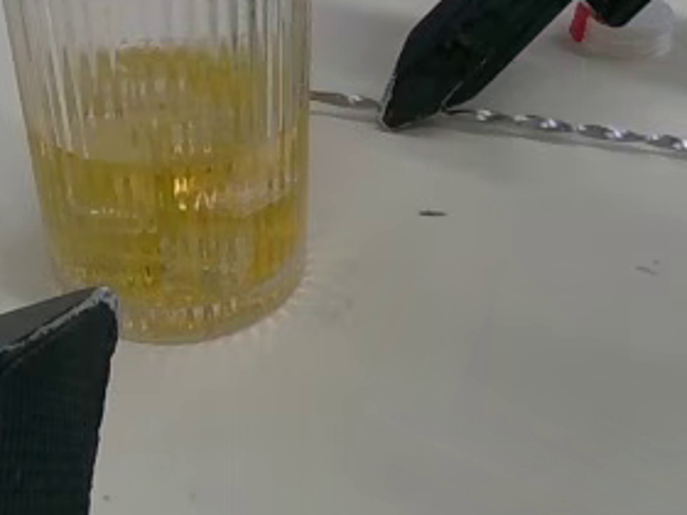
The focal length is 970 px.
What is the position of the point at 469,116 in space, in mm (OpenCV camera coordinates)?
(43, -49, 330)

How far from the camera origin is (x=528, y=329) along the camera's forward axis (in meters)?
0.25

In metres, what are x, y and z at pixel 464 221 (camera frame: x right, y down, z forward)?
(0.036, -0.011, 0.285)

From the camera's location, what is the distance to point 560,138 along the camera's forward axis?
0.32 m

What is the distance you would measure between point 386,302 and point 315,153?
71 mm

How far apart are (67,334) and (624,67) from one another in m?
0.31

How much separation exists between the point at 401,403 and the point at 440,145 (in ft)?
0.37

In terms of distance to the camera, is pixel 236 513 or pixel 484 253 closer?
pixel 236 513

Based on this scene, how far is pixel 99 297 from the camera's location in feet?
0.33

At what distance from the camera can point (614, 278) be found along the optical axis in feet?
0.88

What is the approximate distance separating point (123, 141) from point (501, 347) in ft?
0.35

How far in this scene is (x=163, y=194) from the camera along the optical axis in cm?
22.2

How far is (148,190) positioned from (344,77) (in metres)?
0.14

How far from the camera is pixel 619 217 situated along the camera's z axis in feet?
0.95

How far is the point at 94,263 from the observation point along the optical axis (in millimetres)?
237

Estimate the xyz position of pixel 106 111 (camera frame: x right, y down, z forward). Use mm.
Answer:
(-52, -32, 212)

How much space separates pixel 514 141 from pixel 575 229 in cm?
4.8

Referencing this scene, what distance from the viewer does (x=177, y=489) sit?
0.21 meters

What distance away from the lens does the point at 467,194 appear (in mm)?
296
